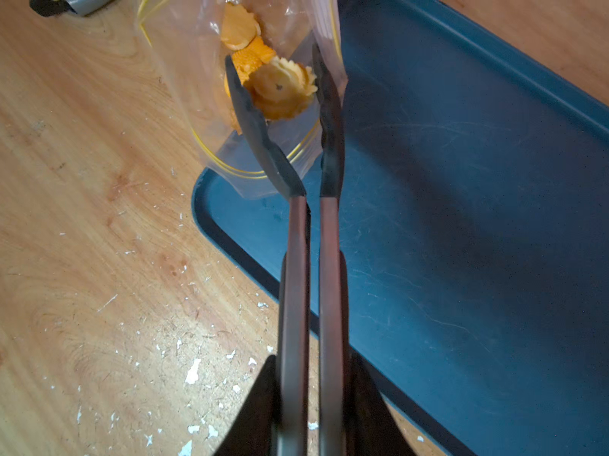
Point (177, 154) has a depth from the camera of 23.6 cm.
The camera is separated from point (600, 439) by 17.8 cm.
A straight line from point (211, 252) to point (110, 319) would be 9.9 cm long.
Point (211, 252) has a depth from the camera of 22.4 cm.
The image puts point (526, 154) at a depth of 20.1 cm.
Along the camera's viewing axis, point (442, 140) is 20.8 cm out.
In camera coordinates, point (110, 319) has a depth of 22.5 cm.
